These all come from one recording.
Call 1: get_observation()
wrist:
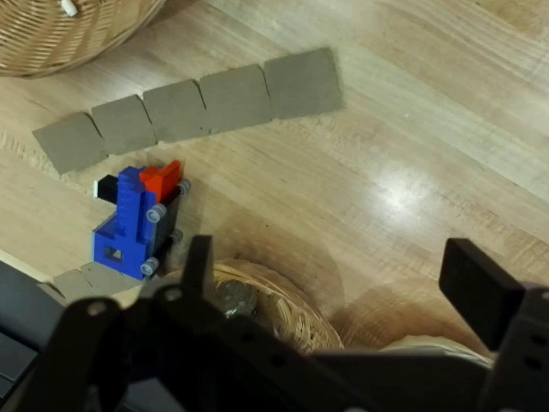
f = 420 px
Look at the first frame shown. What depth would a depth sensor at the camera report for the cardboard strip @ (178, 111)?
326mm
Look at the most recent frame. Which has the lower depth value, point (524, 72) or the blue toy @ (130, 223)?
point (524, 72)
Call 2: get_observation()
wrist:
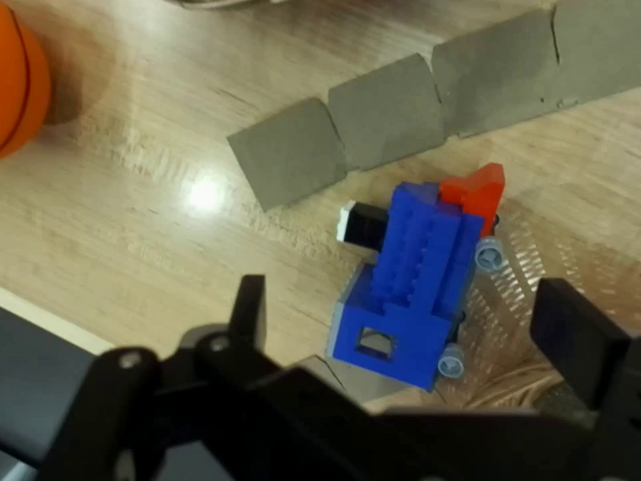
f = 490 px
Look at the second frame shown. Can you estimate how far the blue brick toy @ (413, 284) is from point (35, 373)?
2042mm
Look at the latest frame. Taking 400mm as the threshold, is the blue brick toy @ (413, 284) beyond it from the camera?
nope
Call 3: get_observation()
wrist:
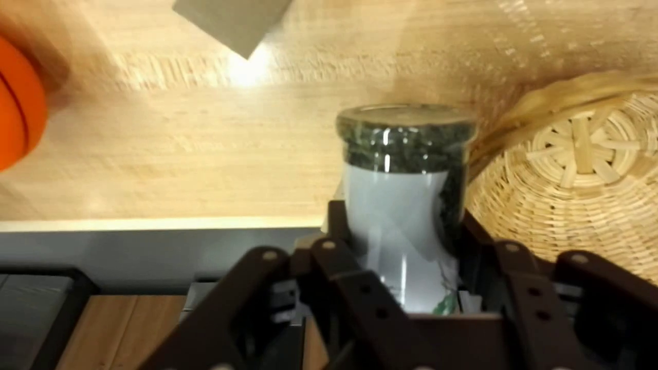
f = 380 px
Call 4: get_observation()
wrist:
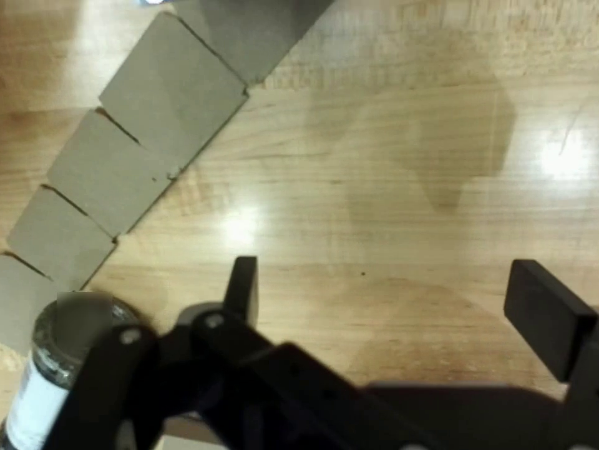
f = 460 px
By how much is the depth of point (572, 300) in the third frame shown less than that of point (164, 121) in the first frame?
219mm
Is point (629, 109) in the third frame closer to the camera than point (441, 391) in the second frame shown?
yep
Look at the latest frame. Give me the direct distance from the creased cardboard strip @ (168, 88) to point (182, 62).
12mm
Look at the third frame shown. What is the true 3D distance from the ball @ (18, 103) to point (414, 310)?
222mm
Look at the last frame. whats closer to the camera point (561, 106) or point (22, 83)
point (561, 106)
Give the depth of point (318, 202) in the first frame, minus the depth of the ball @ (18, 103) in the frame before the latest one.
149mm
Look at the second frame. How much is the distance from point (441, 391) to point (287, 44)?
214mm
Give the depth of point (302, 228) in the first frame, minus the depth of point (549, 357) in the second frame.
212mm
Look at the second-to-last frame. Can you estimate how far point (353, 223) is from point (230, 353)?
69mm
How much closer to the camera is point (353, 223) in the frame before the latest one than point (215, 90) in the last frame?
42mm
